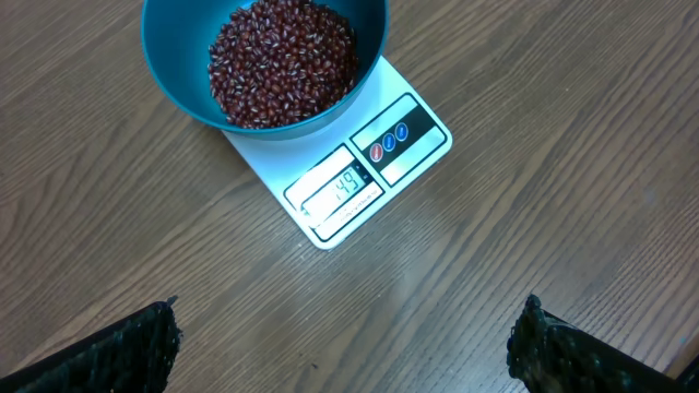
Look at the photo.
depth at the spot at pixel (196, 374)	0.29 meters
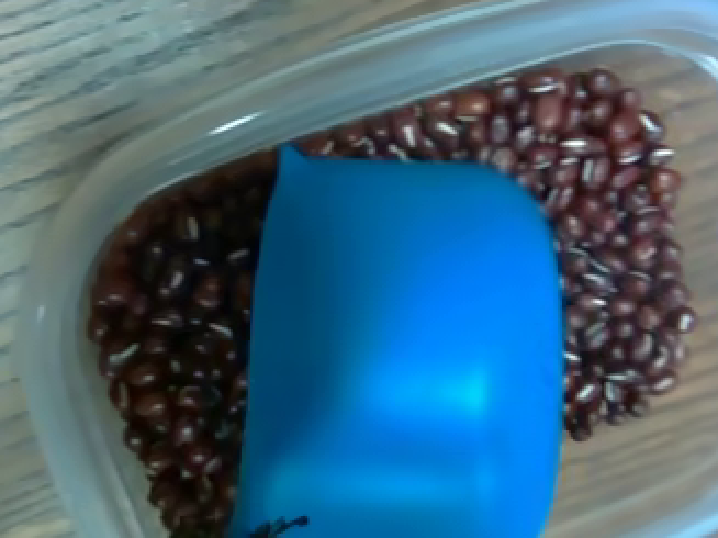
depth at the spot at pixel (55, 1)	0.17 meters
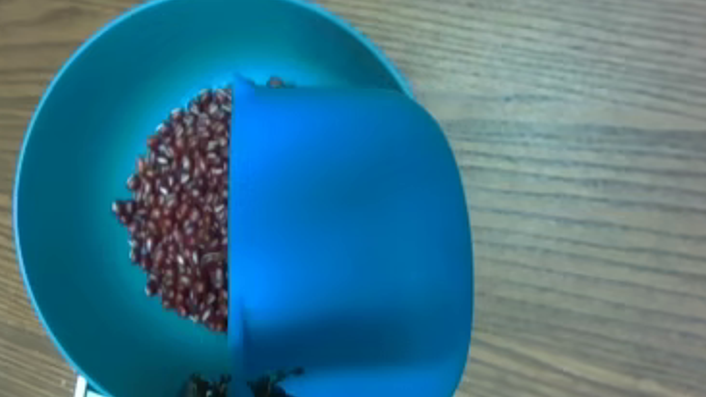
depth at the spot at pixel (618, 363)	0.31 meters
